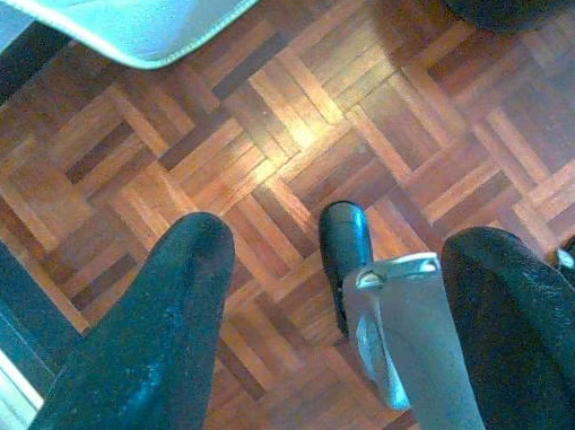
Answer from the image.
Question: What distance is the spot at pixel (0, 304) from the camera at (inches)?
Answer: 25.7 inches

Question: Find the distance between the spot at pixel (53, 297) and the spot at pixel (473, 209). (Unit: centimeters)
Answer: 64.8 centimeters

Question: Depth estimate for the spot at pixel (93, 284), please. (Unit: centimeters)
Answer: 71.0 centimeters

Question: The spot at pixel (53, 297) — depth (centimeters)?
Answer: 71.7 centimeters

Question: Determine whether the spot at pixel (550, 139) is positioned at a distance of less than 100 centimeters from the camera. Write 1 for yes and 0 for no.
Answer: 1

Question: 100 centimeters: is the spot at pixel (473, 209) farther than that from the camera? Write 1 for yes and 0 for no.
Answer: 0

